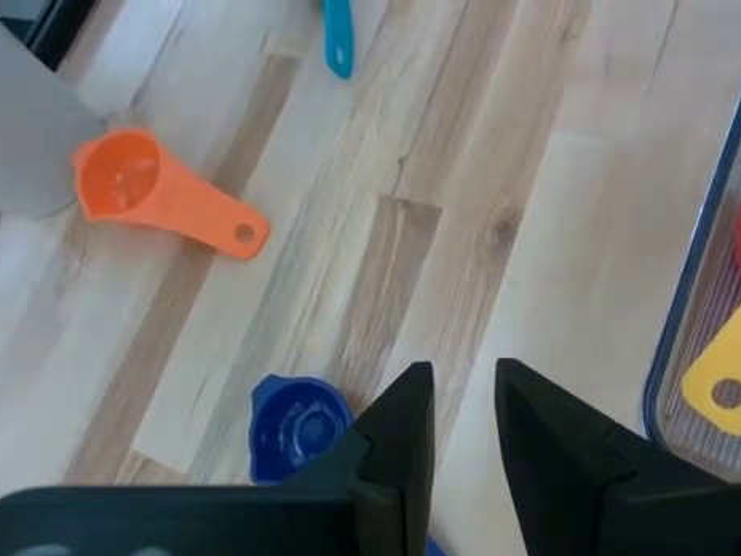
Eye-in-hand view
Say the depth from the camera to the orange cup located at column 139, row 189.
346 millimeters
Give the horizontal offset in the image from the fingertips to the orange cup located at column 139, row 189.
197 millimeters to the left
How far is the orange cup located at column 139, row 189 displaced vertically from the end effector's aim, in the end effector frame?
3 millimeters up
